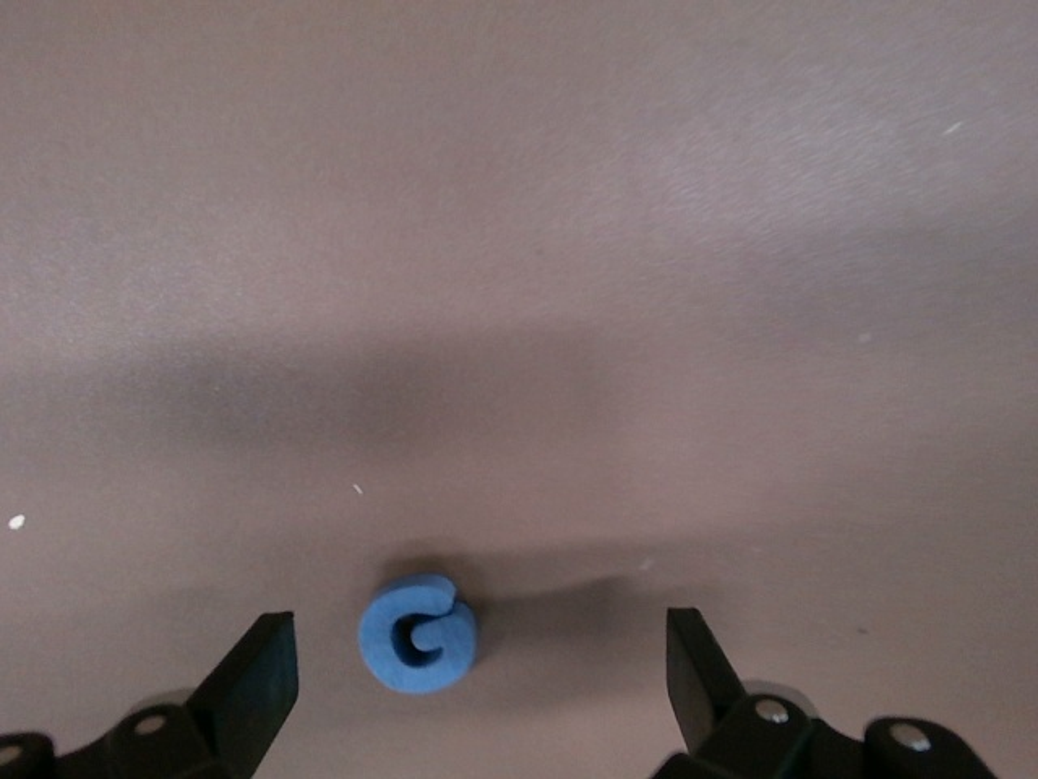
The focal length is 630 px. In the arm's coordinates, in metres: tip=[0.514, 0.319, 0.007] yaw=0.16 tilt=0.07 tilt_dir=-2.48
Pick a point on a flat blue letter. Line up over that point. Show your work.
Flat blue letter: pixel (417, 633)
Spot straight below the gripper: (486, 599)
Gap right in the picture: about -0.017 m
Gap up in the picture: about -0.006 m
Picture right, in the arm's axes = (cos(yaw), sin(yaw)) = (cos(0.16), sin(0.16)) = (0.987, 0.159)
Picture up, in the arm's axes = (-sin(yaw), cos(yaw)) = (-0.159, 0.987)
Move = gap right * picture right + gap up * picture up = -0.017 * (0.987, 0.159) + (-0.006) * (-0.159, 0.987) = (-0.016, -0.009) m
Target = tip + move = (0.514, 0.319) + (-0.016, -0.009) = (0.498, 0.310) m
Distance to move = sqrt((-0.016)^2 + (-0.009)^2) = 0.018 m
Lined up already (within 0.02 m)? 0.018 < 0.02, so yes
